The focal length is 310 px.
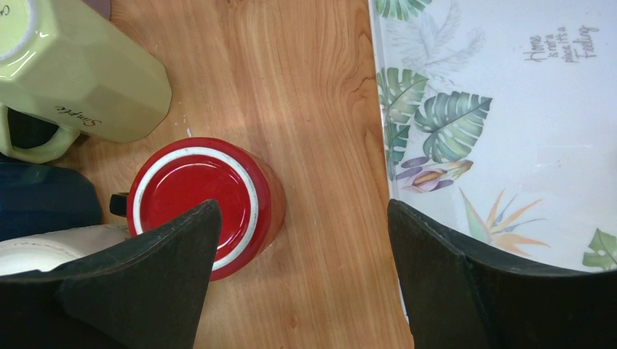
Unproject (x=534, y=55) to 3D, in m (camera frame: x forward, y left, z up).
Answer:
(0.257, -0.191, 0.097)

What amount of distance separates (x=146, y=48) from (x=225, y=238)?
195mm

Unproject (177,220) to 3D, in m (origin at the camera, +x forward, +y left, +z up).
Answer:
(0.115, 0.047, -0.018)

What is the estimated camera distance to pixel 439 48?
25.9cm

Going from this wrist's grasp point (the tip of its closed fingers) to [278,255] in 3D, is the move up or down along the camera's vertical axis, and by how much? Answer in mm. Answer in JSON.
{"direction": "down", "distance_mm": 49}

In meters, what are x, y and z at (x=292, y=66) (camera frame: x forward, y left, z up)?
(0.265, 0.011, 0.090)

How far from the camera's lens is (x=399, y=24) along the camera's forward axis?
0.26 metres

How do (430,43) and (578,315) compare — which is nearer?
(578,315)

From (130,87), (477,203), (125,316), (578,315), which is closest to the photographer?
(578,315)

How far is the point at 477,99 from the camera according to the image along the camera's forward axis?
25.5cm

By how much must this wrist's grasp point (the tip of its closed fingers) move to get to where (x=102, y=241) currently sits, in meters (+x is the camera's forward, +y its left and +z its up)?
(0.017, 0.103, -0.019)

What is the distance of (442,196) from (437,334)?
0.17m

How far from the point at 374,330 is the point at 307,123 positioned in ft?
0.58

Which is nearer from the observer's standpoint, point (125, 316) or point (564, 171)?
point (125, 316)

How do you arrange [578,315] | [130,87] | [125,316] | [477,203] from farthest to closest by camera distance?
[477,203] > [130,87] > [125,316] > [578,315]

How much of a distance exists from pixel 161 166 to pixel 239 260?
0.222 ft

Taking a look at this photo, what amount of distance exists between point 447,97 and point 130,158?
0.876ft

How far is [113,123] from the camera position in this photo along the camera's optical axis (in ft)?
0.71

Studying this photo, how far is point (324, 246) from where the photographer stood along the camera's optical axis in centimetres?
25.4

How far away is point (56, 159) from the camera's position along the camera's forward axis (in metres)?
0.26

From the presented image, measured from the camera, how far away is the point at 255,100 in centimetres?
26.3

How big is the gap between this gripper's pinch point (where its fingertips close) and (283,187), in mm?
109

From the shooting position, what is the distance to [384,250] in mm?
253

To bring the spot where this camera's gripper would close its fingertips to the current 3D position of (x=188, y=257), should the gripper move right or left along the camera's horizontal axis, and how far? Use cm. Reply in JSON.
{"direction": "left", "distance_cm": 3.6}

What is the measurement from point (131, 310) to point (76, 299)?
20mm

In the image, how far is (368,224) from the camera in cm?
25.5

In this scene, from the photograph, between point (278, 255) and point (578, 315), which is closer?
point (578, 315)
